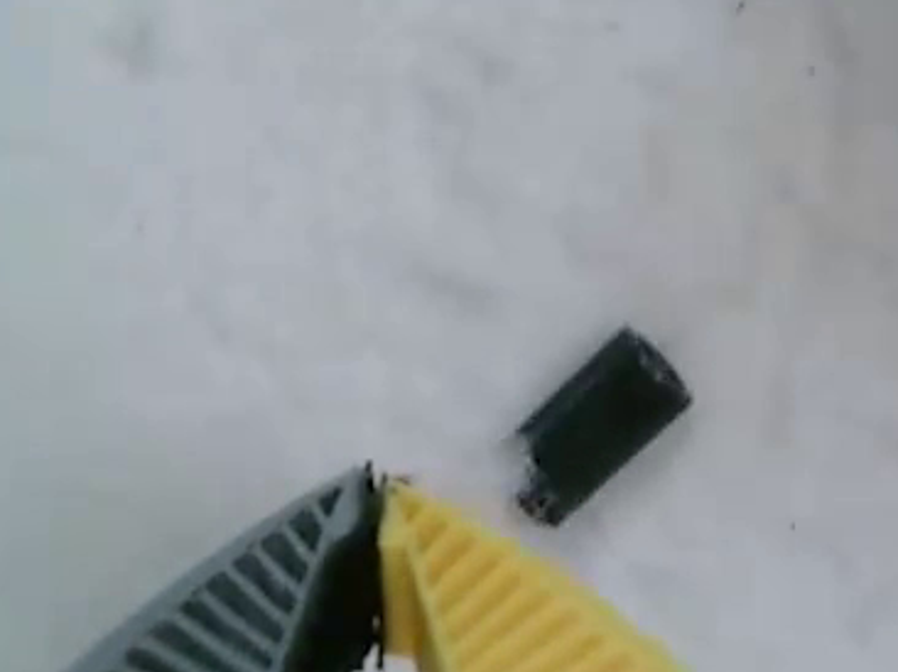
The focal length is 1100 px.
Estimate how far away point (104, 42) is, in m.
0.227
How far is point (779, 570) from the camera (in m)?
0.192
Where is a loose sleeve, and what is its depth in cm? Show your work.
Location: (602, 423)
Opposite edges: (518, 496), (665, 358)
Size in the image = sqrt((665 - 518)^2 + (496 - 358)^2) = 202 px
True size ≈ 3.5 cm
Distance = focal length * true size / size in the image = 1100 * 3.5 / 202 = 19.1 cm
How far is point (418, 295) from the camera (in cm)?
21.0
